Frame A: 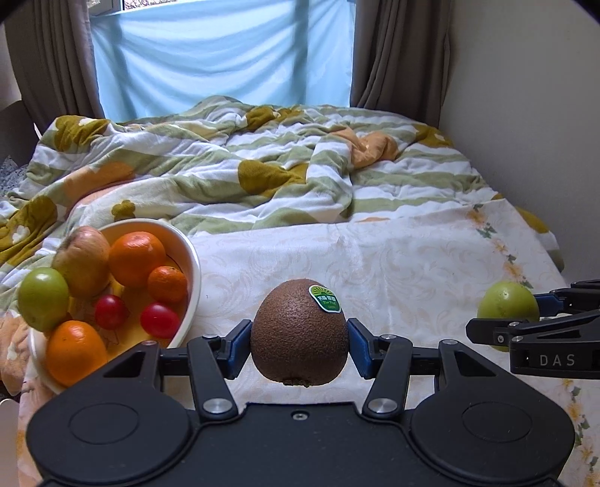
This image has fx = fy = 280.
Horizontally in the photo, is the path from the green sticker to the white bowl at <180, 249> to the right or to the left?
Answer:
Left
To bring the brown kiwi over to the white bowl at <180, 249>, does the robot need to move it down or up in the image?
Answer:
Up
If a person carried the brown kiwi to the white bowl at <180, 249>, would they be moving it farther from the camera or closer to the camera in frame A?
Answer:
Farther
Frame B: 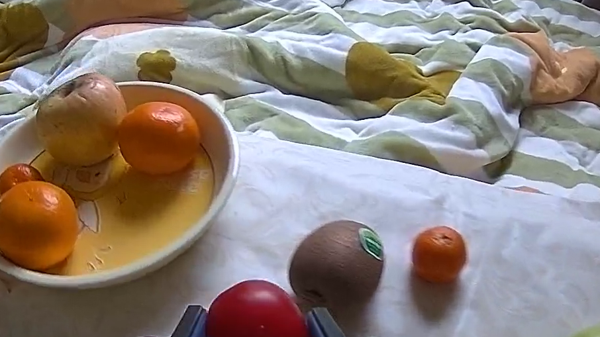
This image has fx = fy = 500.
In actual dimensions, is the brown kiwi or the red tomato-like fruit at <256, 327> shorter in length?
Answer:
The red tomato-like fruit
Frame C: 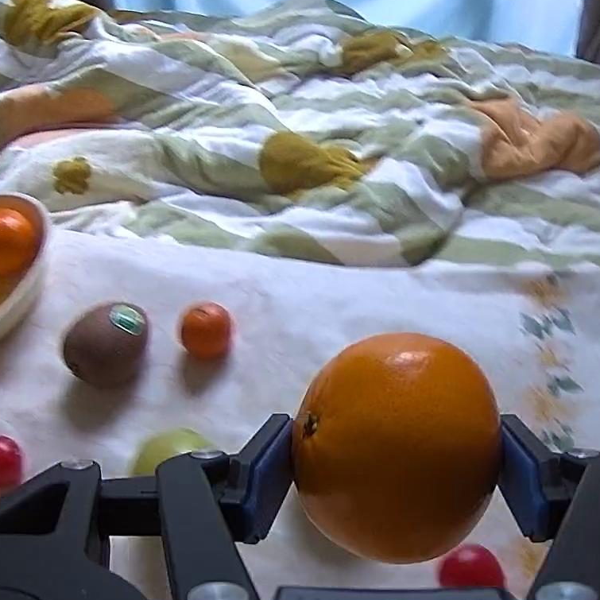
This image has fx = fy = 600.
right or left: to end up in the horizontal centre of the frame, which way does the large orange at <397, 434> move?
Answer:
Left
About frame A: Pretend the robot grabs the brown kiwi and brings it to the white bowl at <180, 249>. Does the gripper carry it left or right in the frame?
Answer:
Left
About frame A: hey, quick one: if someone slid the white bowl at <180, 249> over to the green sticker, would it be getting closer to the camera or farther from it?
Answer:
Closer
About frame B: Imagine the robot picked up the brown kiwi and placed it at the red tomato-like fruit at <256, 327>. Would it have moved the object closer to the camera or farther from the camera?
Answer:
Closer
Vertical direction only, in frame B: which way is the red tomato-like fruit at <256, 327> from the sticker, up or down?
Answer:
Down
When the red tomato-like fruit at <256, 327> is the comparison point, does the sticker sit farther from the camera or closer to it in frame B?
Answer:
Farther
